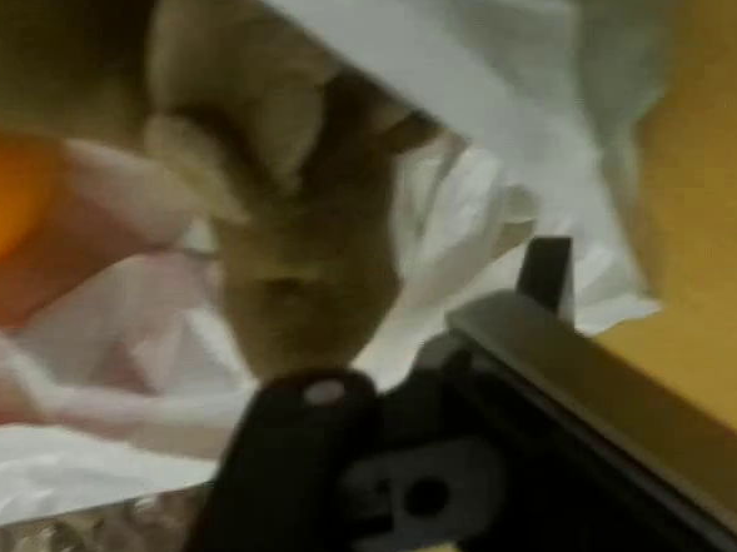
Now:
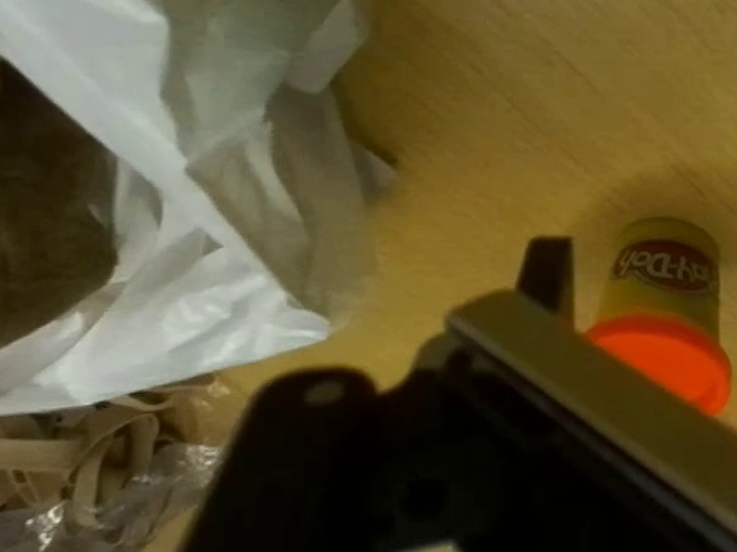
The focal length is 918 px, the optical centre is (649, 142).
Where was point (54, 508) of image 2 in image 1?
hidden
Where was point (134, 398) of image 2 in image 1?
hidden
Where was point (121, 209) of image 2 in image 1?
[398, 227]
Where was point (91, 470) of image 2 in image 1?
hidden
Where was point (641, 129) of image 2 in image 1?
out of view
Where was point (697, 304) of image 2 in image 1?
out of view
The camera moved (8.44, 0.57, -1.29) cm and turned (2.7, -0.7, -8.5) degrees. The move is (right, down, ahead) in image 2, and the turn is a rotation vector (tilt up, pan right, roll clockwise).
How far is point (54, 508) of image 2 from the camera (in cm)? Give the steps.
In image 1: hidden, so can't triangulate
Estimated depth: about 39.7 cm
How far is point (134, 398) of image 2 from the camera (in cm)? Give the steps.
In image 1: hidden, so can't triangulate
Estimated depth: about 40.7 cm
